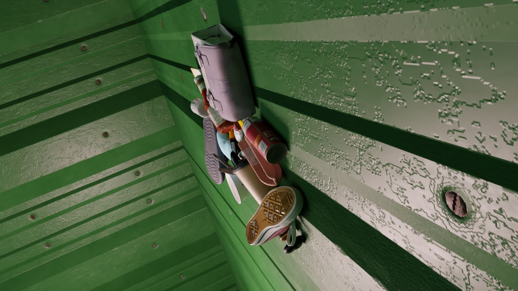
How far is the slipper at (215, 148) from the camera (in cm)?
148.0
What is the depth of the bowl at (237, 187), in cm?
136.7
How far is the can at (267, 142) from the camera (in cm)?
92.9
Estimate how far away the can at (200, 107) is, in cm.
143.0
